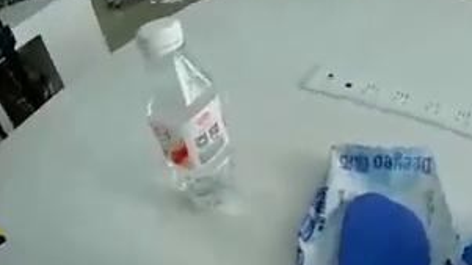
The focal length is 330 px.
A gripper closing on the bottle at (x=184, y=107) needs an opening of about 6.2 cm.
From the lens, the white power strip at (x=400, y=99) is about 43.9 cm away.
